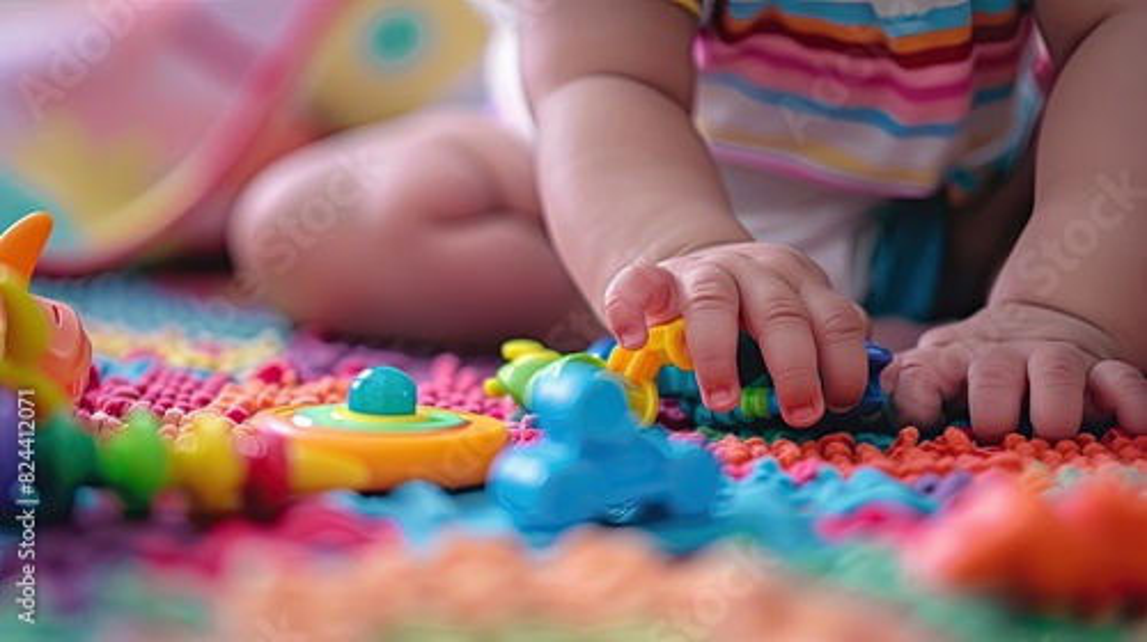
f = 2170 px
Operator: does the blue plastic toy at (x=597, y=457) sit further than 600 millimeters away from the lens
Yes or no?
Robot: no
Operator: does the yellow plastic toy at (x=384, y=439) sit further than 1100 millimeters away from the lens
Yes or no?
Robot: no
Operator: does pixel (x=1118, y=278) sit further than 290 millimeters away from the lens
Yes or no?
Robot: yes
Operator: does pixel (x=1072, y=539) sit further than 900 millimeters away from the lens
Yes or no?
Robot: no
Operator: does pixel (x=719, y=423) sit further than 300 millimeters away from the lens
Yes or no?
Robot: yes
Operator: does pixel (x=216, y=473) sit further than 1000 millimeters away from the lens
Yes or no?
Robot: no
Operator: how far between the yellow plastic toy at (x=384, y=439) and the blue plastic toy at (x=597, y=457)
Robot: around 63 millimeters
